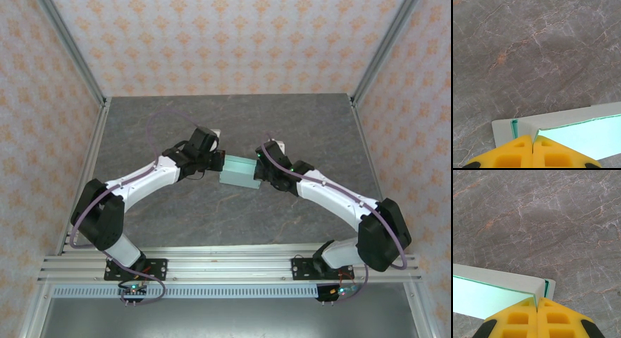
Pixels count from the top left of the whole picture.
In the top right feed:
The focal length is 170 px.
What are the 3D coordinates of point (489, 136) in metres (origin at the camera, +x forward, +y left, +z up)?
(0.206, 0.059, -0.066)

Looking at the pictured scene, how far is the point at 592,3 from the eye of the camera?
311 mm

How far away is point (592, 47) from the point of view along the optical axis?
0.953 ft

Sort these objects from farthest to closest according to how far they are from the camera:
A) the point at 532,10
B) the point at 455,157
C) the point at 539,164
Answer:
1. the point at 532,10
2. the point at 455,157
3. the point at 539,164

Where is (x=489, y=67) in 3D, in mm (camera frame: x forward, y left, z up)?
(223, 64, 22)

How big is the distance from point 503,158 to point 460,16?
21.5 centimetres

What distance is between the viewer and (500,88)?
222 mm

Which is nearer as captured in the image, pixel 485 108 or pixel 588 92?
pixel 485 108

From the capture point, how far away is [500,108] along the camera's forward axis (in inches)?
8.55

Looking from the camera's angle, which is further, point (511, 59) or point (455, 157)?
point (511, 59)

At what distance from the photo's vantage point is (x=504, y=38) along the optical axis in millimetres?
238

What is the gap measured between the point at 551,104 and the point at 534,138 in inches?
6.32

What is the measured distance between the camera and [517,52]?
0.241 m

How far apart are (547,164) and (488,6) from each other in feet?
0.772

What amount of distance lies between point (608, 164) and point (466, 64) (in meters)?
0.252

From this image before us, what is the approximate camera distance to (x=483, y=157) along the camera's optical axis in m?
0.066

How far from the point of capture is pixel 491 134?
208 mm
